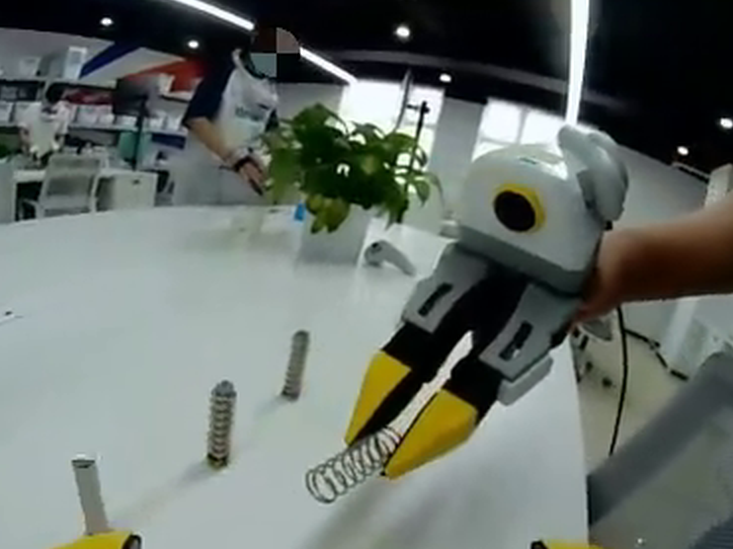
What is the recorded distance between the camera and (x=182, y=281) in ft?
1.831

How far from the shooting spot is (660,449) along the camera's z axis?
0.264m

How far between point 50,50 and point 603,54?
571.8 centimetres

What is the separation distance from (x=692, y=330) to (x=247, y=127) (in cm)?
468.1

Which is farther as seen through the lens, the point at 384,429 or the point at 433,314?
the point at 433,314

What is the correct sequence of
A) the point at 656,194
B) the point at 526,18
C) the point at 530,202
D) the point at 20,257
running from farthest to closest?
the point at 656,194 → the point at 526,18 → the point at 20,257 → the point at 530,202

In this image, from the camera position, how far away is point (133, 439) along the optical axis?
0.750 feet

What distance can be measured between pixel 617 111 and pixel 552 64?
971 millimetres

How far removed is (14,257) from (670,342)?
5401 millimetres

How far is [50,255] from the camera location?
0.561 m

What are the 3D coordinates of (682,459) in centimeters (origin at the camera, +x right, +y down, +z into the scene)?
(25.9, 13.2, 24.0)

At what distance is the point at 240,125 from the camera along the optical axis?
1393mm

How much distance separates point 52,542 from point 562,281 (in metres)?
0.296

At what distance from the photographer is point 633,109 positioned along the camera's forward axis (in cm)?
375.4

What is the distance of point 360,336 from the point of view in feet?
1.624

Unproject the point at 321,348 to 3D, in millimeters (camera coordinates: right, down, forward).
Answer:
(-49, 79, 440)

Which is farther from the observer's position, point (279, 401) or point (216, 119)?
point (216, 119)

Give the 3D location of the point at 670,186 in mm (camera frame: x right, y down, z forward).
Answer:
(3815, -1302, 4196)

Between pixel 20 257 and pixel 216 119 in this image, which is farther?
pixel 216 119

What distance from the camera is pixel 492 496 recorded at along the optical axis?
25.4 cm

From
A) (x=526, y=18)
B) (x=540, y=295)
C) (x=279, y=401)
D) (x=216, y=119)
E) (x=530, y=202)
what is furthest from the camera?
(x=526, y=18)

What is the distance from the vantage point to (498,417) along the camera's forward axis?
372 mm

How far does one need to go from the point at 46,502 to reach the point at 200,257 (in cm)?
58.3
